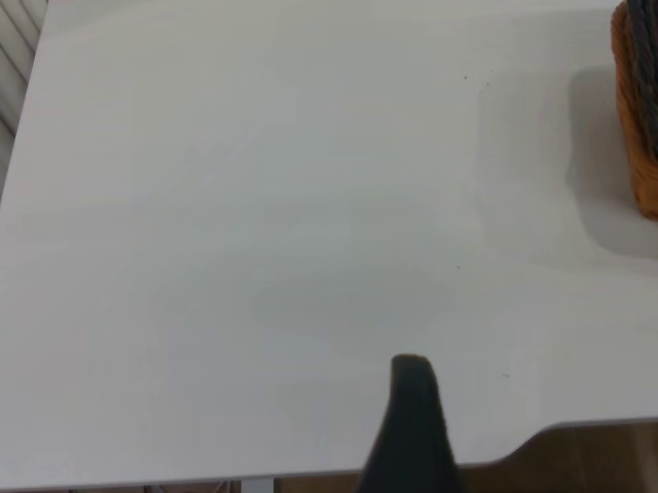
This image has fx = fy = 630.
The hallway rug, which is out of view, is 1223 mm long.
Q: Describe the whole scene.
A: A mostly bare white tabletop fills the view, with a few small dark marks on it. An orange-brown object with a dark part is partly visible at the right edge, and a blurry dark finger-like shape rises from the bottom. Brown shows below the table's near edge, and a pale ridged surface is at the top left.
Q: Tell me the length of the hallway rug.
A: 1223 mm
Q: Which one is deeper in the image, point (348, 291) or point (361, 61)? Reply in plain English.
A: Between point (348, 291) and point (361, 61), the one that lies farther from the camera is point (361, 61).
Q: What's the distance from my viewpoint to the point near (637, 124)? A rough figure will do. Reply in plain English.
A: In camera coordinates, the point near (637, 124) has a depth of 474 mm.
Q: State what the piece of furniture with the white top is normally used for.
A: It is normally used as a surface for putting things on.
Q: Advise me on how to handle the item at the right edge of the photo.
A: Grip its rim gently and lift slowly.
